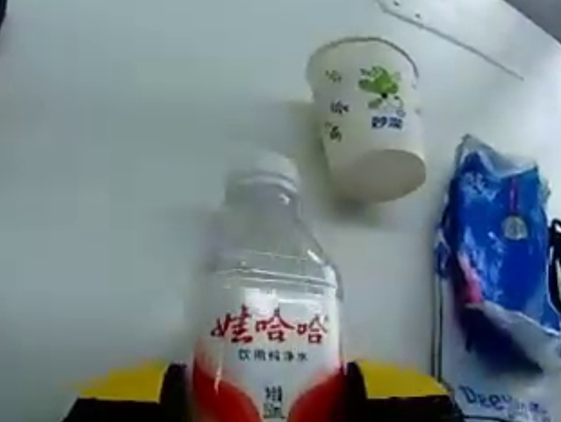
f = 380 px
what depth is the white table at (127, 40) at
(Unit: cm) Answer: 23
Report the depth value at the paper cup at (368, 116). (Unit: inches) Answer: 7
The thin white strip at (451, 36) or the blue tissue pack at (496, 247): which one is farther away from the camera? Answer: thin white strip
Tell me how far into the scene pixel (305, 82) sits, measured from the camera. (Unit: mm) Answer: 263
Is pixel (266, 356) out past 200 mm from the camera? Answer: No
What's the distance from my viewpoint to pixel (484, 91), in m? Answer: 0.39
